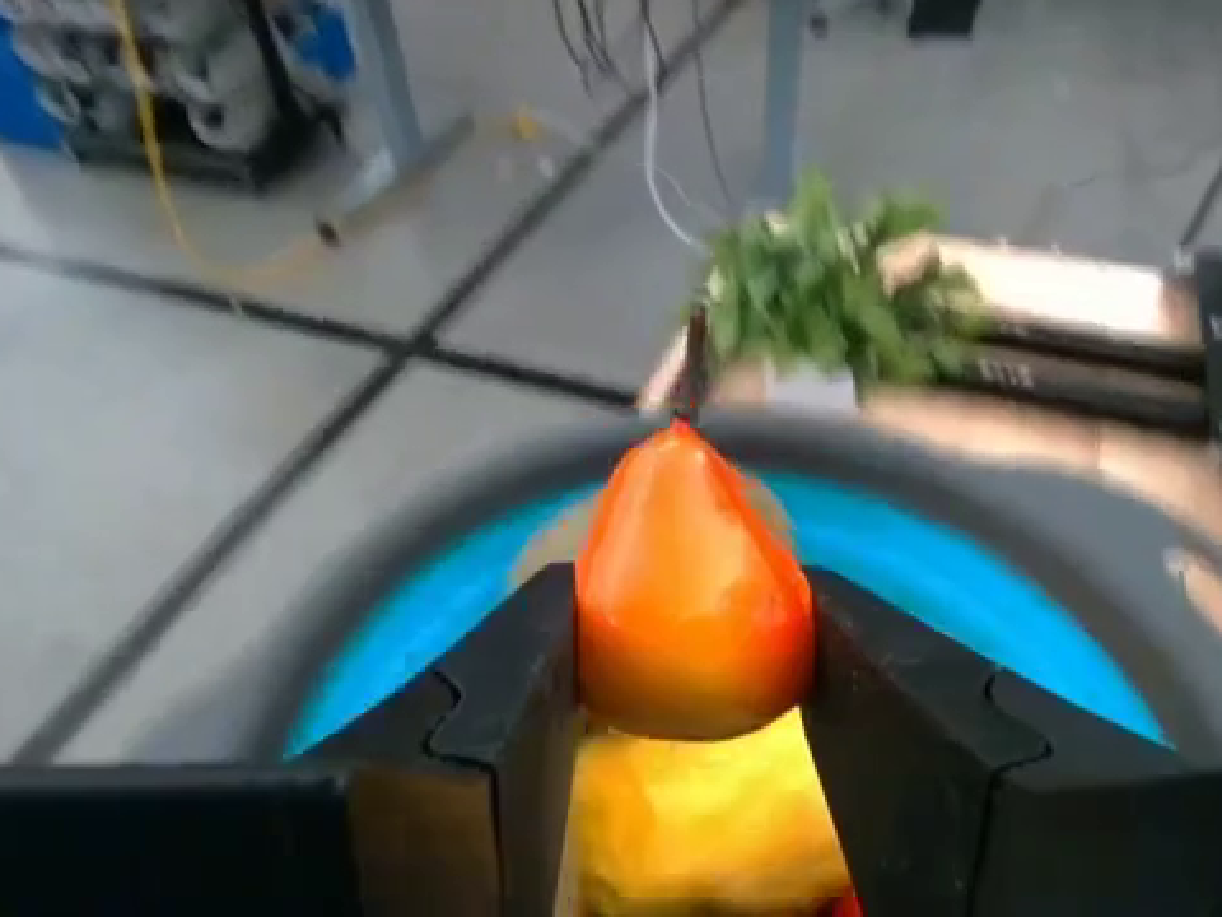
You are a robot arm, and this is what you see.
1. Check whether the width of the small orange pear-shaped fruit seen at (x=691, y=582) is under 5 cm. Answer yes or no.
yes
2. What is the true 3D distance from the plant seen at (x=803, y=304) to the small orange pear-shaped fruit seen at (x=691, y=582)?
38.2 cm
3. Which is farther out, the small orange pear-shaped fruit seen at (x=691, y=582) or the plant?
the plant
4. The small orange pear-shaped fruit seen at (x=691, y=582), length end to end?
3.7 cm
